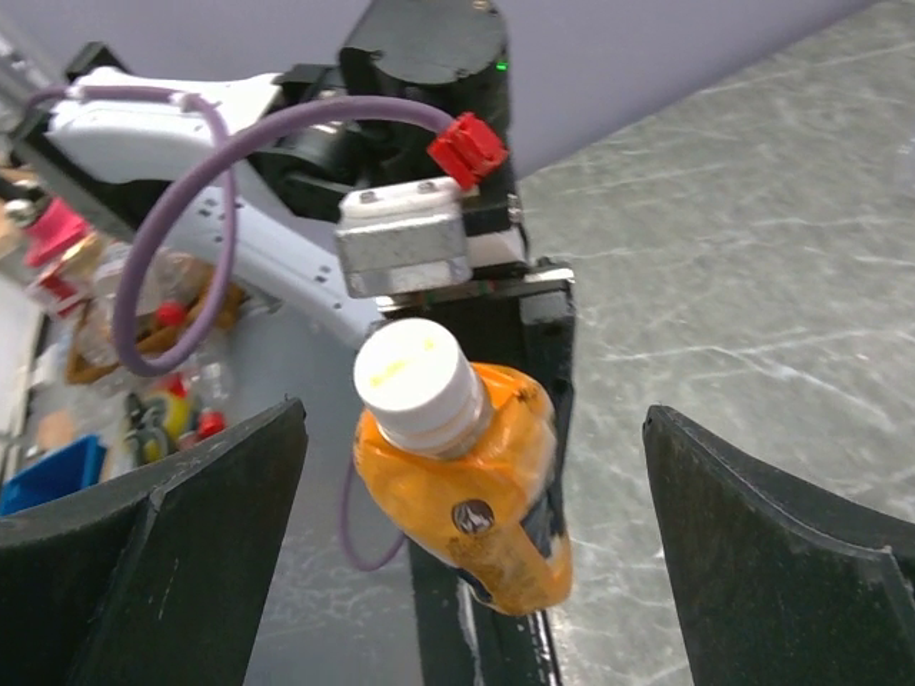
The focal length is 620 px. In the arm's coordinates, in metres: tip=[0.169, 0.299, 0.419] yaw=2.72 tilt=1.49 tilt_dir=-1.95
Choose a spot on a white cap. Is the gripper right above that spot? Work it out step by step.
White cap: pixel (419, 389)
Where the gripper would land: (535, 478)
Gap right in the picture: about -0.013 m
Gap up in the picture: about 0.010 m
Picture right, in the arm's axes = (cos(yaw), sin(yaw)) = (cos(2.72), sin(2.72)) = (-0.912, 0.409)
Picture up, in the arm's axes = (-sin(yaw), cos(yaw)) = (-0.409, -0.912)
Move = gap right * picture right + gap up * picture up = -0.013 * (-0.912, 0.409) + 0.010 * (-0.409, -0.912) = (0.008, -0.014) m
Goal = tip + move = (0.169, 0.299) + (0.008, -0.014) = (0.177, 0.285) m
Length of the move = sqrt(0.008^2 + (-0.014)^2) = 0.016 m
Lined up (within 0.02 m)? 0.016 < 0.02, so yes
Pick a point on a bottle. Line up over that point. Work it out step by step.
Bottle: pixel (456, 435)
Where the gripper would land: (535, 478)
Gap right in the picture: about -0.012 m
Gap up in the picture: about 0.005 m
Picture right, in the arm's axes = (cos(yaw), sin(yaw)) = (cos(2.72), sin(2.72)) = (-0.912, 0.409)
Picture up, in the arm's axes = (-sin(yaw), cos(yaw)) = (-0.409, -0.912)
Move = gap right * picture right + gap up * picture up = -0.012 * (-0.912, 0.409) + 0.005 * (-0.409, -0.912) = (0.009, -0.009) m
Goal = tip + move = (0.169, 0.299) + (0.009, -0.009) = (0.178, 0.290) m
Length of the move = sqrt(0.009^2 + (-0.009)^2) = 0.013 m
Lined up to begin with (within 0.02 m)? 0.013 < 0.02, so yes
